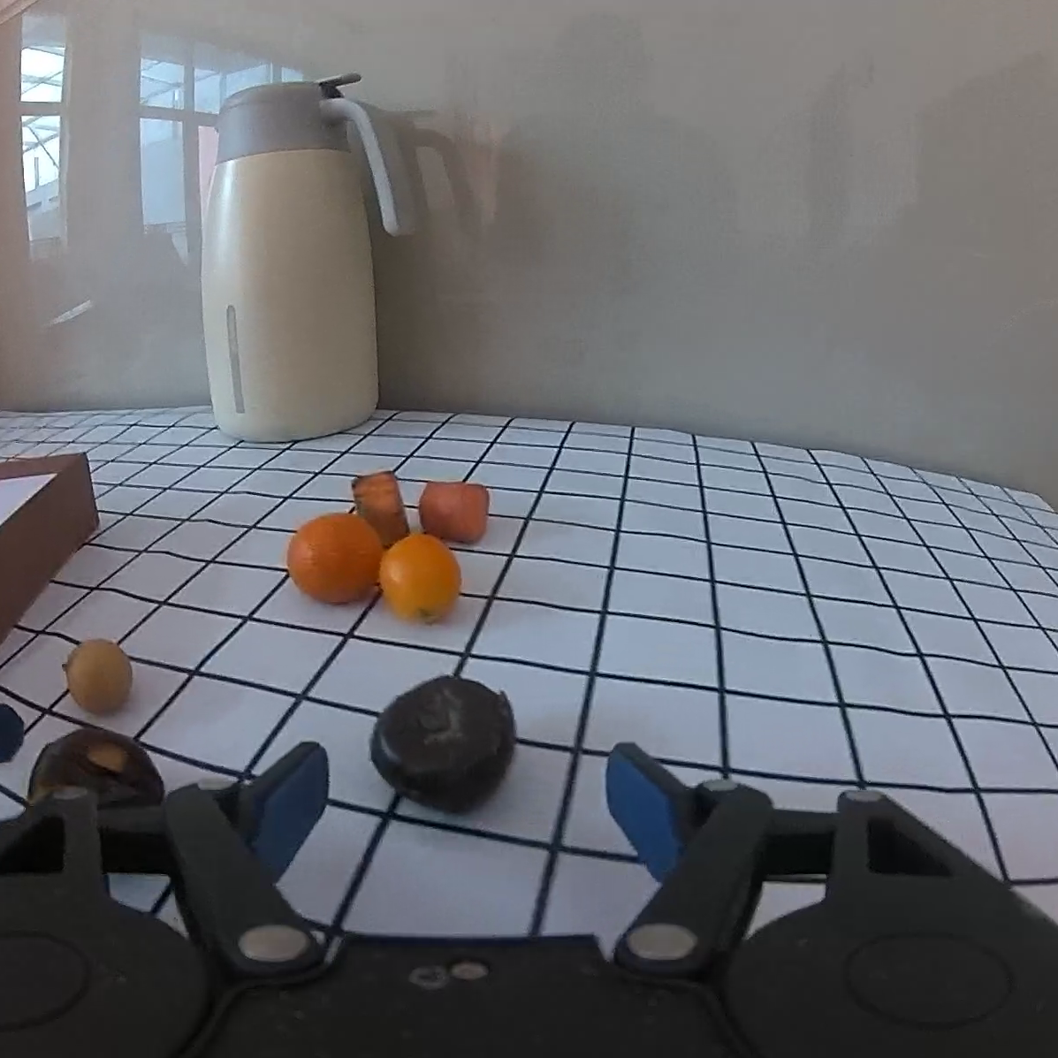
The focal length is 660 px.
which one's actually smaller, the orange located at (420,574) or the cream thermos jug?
The orange

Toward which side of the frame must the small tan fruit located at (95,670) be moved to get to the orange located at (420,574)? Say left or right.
Right

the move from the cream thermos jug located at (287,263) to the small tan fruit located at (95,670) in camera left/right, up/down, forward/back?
0.4 cm to the left / 25.9 cm down / 19.9 cm back

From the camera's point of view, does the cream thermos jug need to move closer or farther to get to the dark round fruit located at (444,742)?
Closer

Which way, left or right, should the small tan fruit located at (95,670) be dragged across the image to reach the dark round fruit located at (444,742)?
Right

